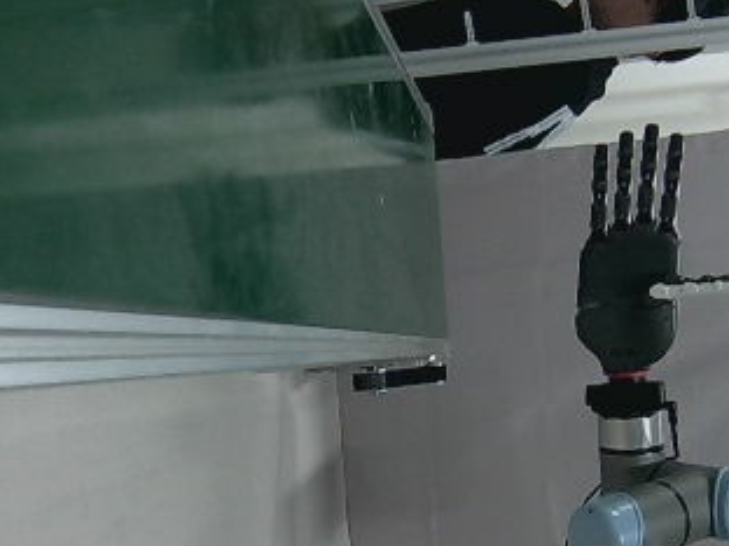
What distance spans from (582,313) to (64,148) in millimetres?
992

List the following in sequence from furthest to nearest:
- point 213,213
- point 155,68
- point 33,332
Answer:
point 213,213
point 155,68
point 33,332

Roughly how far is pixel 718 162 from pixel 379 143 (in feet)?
2.74

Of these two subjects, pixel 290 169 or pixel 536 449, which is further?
pixel 536 449

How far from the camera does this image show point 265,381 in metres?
1.22

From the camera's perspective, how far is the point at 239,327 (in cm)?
41.3

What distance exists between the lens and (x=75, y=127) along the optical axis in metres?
0.28

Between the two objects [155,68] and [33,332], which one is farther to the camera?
[155,68]

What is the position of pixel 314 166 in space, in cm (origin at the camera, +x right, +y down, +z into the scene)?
(-2.7, -5.8, 59.7)

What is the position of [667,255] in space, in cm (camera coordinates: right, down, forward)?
(33.5, -2.0, 117.8)

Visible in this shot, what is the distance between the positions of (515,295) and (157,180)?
1258 millimetres

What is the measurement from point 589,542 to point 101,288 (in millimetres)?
844

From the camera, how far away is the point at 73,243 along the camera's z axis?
0.27 metres

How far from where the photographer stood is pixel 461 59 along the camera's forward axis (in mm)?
1547

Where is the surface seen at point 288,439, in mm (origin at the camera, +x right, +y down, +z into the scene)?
(-91, 200, 1289)

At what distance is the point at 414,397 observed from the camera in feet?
5.18

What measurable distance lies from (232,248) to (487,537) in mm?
1220

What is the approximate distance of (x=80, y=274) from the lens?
275 millimetres

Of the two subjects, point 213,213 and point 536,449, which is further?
point 536,449

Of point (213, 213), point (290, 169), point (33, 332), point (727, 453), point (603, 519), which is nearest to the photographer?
point (33, 332)

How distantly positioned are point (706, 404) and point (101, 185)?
1354 millimetres

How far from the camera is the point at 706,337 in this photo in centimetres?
151.6

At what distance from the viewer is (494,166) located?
5.215ft
